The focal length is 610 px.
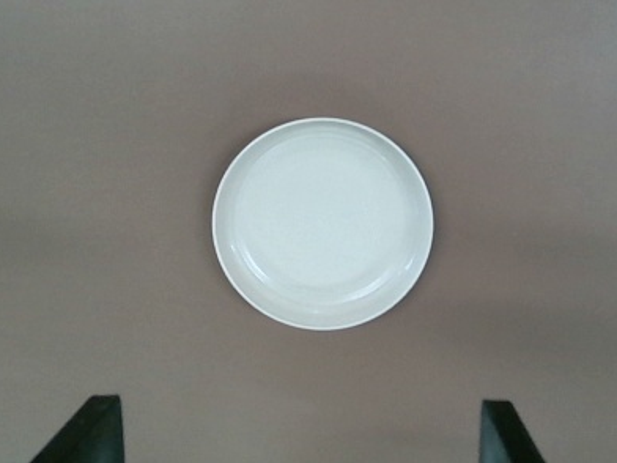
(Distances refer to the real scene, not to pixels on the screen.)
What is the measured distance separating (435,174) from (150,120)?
0.264 m

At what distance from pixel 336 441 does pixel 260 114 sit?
341mm

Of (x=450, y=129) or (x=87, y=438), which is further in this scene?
(x=450, y=129)

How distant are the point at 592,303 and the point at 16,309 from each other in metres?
0.560

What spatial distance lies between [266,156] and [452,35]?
19.7cm

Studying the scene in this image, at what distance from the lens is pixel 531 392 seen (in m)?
0.610

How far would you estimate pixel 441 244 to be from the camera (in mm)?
572

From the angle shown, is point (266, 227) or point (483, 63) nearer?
point (483, 63)

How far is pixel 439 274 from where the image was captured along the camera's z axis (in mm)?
581

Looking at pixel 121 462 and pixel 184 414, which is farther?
pixel 184 414

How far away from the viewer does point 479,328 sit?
59.3 cm

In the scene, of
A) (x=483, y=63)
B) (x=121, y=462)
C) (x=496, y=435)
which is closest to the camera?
(x=496, y=435)

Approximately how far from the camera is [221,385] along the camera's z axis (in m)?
0.627

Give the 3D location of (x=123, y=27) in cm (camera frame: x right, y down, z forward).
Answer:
(-16.1, -17.9, 53.1)

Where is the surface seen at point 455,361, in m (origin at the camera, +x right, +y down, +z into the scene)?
(0.146, 0.128, 0.605)

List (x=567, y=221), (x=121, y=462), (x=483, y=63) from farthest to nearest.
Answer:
(x=567, y=221) > (x=483, y=63) > (x=121, y=462)

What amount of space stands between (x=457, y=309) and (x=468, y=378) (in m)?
0.075

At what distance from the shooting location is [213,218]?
0.554 meters

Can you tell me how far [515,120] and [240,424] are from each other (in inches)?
15.91

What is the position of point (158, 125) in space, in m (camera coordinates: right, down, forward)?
(-0.135, -0.097, 0.555)

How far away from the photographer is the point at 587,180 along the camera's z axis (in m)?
0.547

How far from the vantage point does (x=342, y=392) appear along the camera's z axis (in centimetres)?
62.1

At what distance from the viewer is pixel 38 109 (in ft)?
1.823
